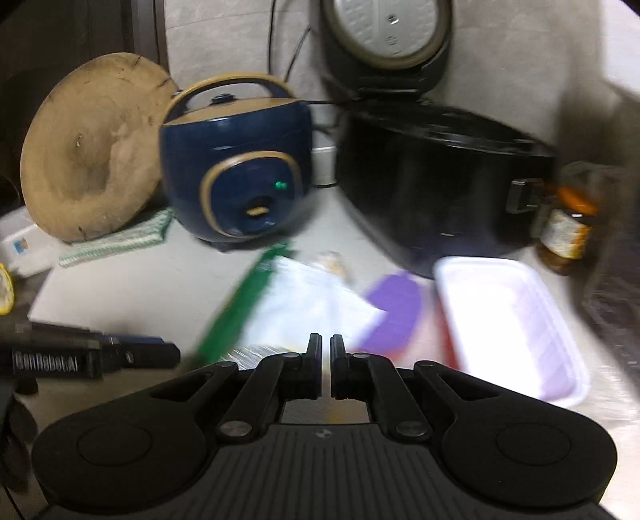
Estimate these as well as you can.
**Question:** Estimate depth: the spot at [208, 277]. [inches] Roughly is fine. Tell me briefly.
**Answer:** Looks like 14 in.

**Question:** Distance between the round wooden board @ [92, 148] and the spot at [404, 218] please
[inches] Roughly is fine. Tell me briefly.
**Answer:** Approximately 20 in.

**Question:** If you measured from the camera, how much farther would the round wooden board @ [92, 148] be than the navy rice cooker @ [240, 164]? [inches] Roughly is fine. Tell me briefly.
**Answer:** Just about 3 in.

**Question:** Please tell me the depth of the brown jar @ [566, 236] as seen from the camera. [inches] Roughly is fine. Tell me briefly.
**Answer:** I'd say 12 in.

